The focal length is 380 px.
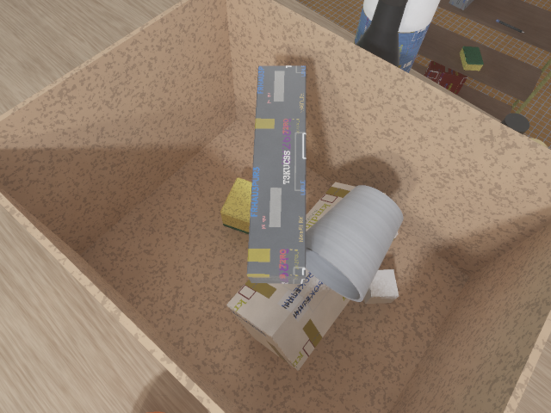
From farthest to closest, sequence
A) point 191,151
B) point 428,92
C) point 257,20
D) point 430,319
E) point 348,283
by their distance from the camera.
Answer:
point 191,151, point 430,319, point 257,20, point 348,283, point 428,92

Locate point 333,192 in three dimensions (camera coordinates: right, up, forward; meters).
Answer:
(0.070, 0.017, 0.456)

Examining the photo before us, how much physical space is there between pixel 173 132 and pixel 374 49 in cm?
25.9

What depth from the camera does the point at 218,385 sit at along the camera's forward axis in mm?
409

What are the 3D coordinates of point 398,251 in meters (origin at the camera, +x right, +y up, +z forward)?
(0.157, -0.058, 0.489)

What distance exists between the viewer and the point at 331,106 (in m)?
0.42

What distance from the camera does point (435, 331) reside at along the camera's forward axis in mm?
442

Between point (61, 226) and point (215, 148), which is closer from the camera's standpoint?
point (61, 226)

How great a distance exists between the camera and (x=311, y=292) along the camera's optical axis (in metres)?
0.37

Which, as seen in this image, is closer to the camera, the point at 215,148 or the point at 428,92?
the point at 428,92

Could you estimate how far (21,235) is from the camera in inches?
19.20

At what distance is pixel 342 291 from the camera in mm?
357

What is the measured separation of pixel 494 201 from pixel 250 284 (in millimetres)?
254

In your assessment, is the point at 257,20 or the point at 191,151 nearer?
the point at 257,20

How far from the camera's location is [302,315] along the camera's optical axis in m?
0.37

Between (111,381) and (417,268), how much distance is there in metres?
0.38

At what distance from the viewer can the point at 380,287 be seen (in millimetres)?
433

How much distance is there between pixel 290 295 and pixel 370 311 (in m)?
0.13

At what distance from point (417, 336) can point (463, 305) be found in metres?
0.06

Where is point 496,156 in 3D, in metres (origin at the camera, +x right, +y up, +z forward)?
(0.191, 0.044, 0.330)

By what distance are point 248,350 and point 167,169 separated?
25.8cm

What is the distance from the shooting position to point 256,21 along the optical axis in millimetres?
408

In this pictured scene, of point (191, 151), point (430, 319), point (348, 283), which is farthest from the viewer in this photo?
point (191, 151)
